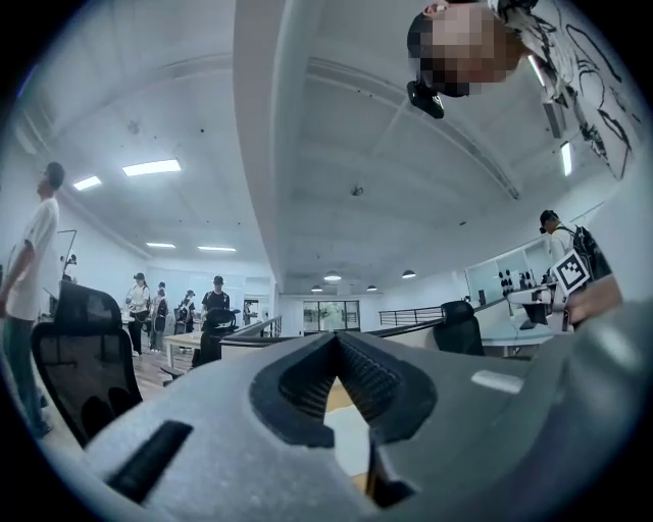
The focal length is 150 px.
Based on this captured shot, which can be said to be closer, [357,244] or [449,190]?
[449,190]

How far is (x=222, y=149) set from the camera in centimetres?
190.3

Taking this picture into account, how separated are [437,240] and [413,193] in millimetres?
2702

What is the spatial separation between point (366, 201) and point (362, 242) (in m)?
1.78

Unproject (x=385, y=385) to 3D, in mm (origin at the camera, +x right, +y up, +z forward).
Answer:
(26, -63, 61)

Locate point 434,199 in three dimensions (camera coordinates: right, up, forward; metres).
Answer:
(2.413, 1.423, 3.116)

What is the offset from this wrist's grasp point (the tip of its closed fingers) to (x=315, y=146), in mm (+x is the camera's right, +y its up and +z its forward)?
(-264, 1865, 2020)

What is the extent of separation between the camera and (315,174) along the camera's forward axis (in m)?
2.65

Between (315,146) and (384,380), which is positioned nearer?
(384,380)

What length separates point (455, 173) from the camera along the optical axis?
7.799 feet

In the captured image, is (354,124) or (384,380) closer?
(384,380)

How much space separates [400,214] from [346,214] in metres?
1.40

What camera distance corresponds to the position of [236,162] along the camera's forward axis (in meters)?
2.18

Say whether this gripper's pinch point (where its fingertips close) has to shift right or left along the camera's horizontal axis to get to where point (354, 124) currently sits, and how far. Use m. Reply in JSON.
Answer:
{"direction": "right", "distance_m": 0.320}

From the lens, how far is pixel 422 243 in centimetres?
496.1

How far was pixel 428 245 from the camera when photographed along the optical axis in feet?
16.70

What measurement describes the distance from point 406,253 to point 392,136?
4646 mm

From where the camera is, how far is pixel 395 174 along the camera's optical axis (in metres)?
2.63

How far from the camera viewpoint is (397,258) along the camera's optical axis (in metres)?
5.91

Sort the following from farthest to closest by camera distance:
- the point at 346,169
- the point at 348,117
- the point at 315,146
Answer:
the point at 346,169, the point at 315,146, the point at 348,117

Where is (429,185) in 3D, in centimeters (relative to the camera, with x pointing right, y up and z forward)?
(205.4, 157.8, 276.0)

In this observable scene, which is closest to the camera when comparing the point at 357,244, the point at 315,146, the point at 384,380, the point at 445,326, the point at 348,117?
the point at 384,380

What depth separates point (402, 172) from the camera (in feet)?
8.42

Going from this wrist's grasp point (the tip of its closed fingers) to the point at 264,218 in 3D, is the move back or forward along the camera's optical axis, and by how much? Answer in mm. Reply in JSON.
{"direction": "forward", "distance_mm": 1628}

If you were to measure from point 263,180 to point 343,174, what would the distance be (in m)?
1.94

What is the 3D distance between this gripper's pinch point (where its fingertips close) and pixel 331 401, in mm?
769

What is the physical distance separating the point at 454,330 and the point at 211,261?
5842 mm
